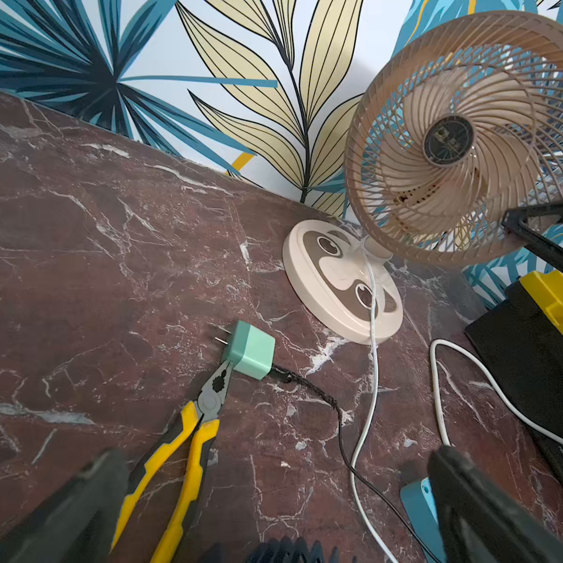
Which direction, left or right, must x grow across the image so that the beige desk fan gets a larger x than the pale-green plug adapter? right
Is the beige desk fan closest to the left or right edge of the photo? right
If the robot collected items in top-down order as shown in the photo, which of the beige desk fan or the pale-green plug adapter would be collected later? the pale-green plug adapter
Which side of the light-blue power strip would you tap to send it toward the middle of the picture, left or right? right
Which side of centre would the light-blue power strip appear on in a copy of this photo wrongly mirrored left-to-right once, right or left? left
